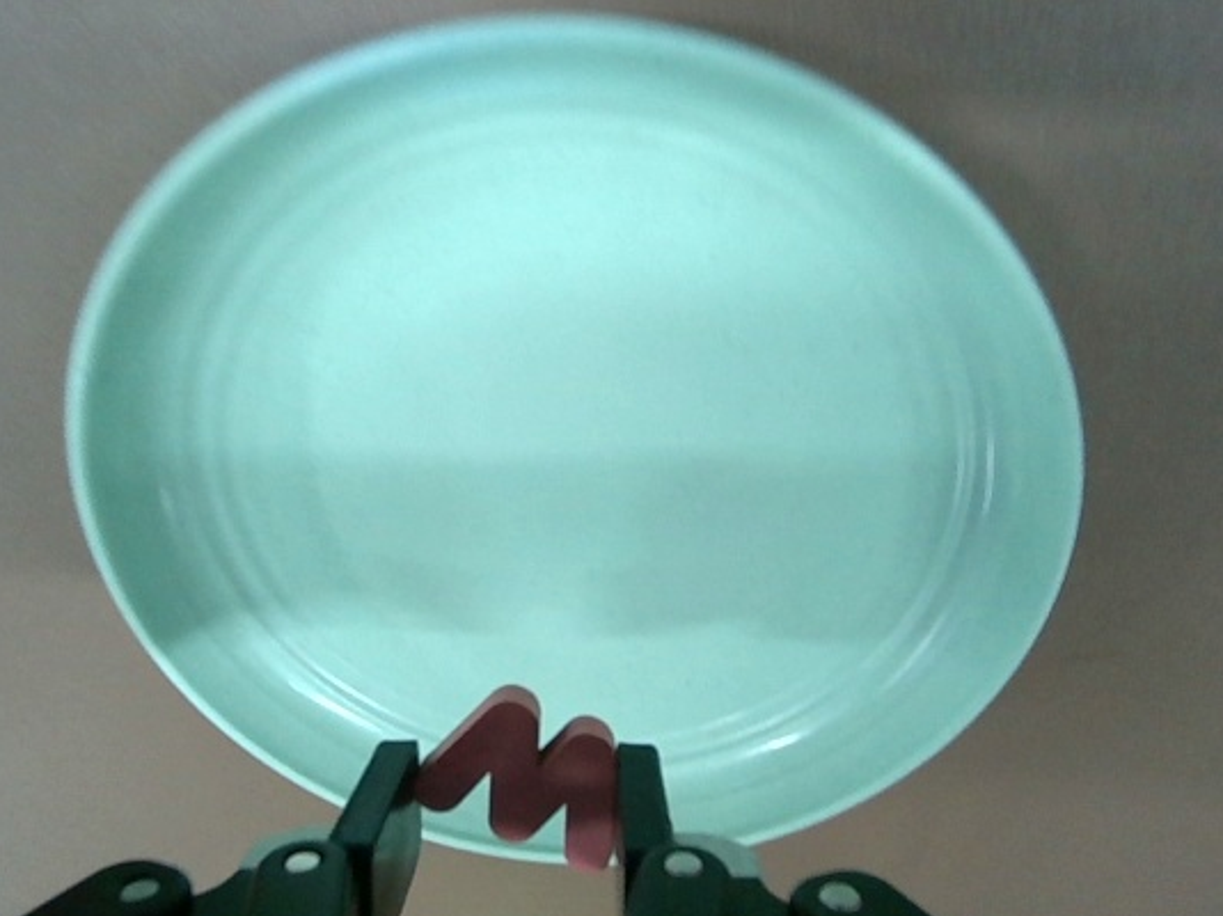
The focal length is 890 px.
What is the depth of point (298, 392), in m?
0.191
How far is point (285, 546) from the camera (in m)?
0.212
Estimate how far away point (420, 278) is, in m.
0.176
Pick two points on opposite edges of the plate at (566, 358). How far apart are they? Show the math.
Actual size: about 18.6 cm
Edge pixels: (69, 368), (1079, 469)
Size in pixels = sqrt((1079 - 69)^2 + (469 - 368)^2) = 1015 px
